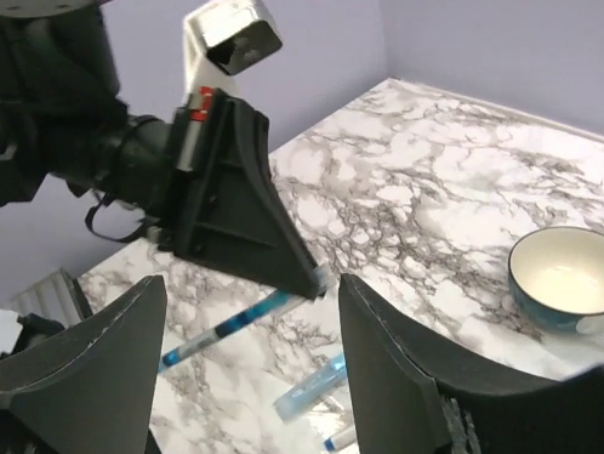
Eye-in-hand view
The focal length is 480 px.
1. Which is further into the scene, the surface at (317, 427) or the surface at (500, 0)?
The surface at (500, 0).
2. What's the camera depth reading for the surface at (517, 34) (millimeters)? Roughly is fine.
Approx. 725 millimeters.
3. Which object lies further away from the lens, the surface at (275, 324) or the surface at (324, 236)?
The surface at (324, 236).
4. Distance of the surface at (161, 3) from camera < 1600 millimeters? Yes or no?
Yes.
